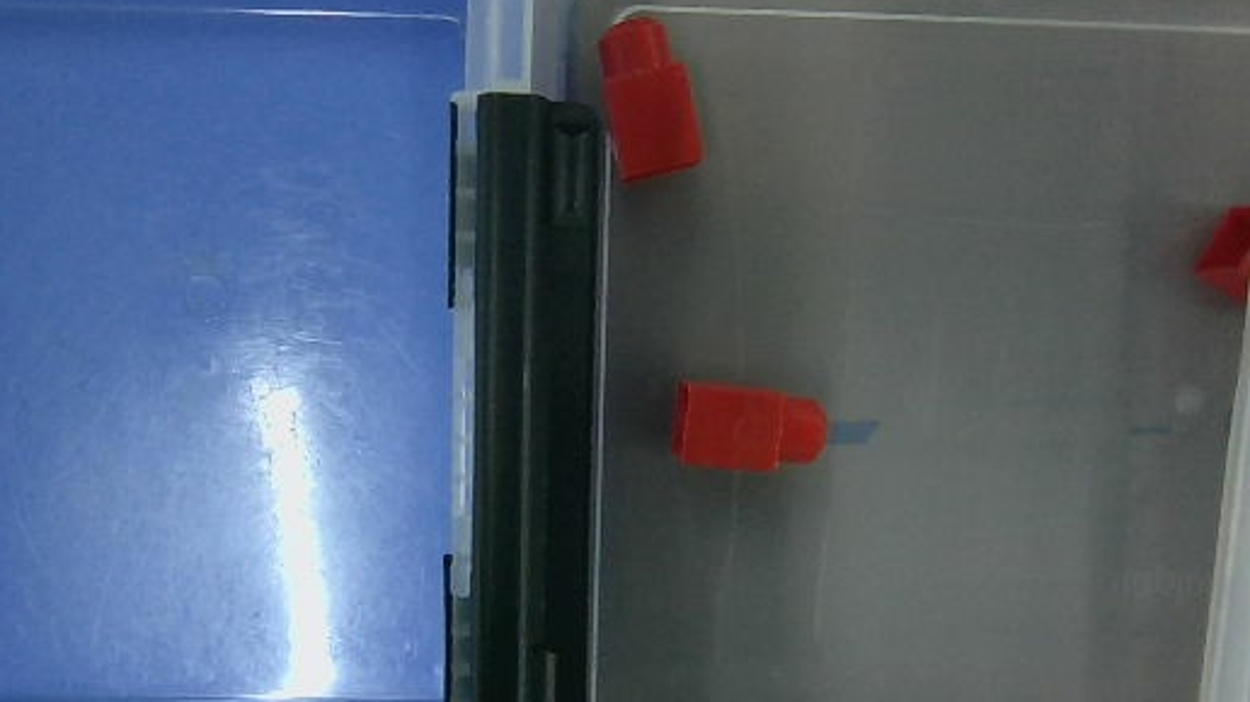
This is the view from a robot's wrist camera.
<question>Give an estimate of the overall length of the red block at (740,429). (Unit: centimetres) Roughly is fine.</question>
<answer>6</answer>
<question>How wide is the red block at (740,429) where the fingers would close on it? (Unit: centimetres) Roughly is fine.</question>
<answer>3</answer>
